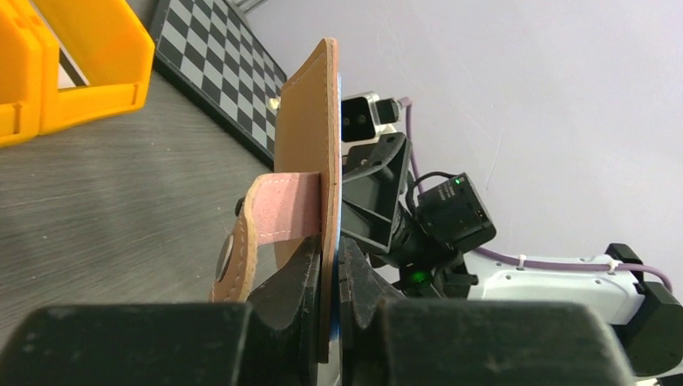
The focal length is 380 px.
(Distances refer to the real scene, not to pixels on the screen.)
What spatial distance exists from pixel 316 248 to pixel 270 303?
1.65 inches

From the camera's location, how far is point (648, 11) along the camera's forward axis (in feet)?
2.19

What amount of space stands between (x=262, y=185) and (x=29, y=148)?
281 millimetres

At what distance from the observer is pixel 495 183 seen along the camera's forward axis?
0.75 metres

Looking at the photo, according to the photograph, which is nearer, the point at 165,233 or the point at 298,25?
the point at 165,233

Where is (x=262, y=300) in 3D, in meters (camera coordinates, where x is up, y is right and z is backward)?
(-0.023, -0.017, -0.081)

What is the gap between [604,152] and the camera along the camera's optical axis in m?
0.70

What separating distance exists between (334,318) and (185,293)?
30.2 centimetres

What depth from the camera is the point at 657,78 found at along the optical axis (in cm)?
67.3

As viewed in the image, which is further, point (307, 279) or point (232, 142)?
point (232, 142)

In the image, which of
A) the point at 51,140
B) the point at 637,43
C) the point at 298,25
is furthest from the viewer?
the point at 298,25

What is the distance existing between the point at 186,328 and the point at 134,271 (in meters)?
0.34

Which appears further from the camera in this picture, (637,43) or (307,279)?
(637,43)

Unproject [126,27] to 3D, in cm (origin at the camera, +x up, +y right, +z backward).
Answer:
(14.9, -19.3, -33.2)

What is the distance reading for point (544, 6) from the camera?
0.70 metres

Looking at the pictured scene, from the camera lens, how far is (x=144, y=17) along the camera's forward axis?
47.7 cm

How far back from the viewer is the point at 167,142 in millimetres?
427

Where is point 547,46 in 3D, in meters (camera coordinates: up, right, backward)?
(0.273, 0.383, -0.706)

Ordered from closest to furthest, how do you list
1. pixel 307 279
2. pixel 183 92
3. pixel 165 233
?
1. pixel 307 279
2. pixel 165 233
3. pixel 183 92

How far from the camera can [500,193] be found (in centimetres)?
75.3

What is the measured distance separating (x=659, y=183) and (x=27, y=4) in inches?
35.61

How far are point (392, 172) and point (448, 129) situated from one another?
1.686 ft

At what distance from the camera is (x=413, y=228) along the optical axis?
359 mm
